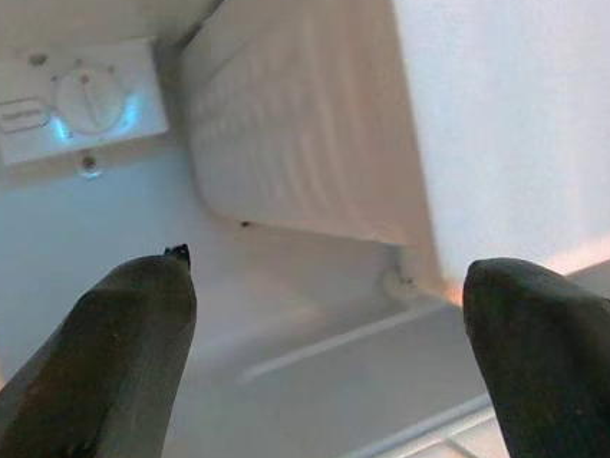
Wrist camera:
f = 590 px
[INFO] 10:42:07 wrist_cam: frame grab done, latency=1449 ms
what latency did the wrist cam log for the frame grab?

The log shows a latency of 1449 ms.

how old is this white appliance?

can't tell from a photo

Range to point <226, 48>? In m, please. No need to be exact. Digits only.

0.25

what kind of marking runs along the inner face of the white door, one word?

ridges

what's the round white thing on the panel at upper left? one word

dial

